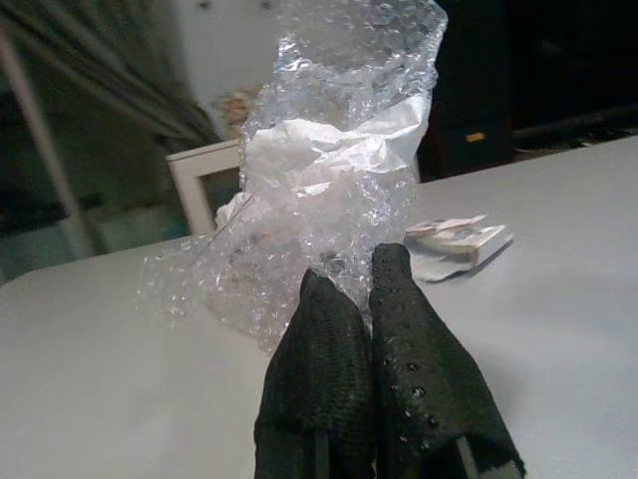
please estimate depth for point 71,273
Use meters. Somewhere near 0.740 m.
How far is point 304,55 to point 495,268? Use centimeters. Straight line: 32.4 cm.
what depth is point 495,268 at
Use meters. Close to 0.390 m.
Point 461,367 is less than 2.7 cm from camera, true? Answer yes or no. no
